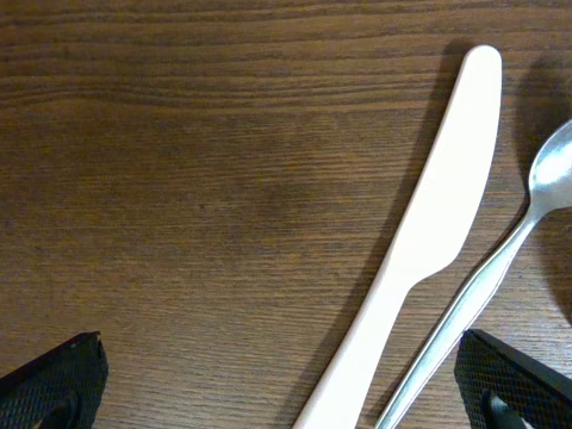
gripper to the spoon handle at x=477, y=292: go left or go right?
For the spoon handle at x=477, y=292, it's right.

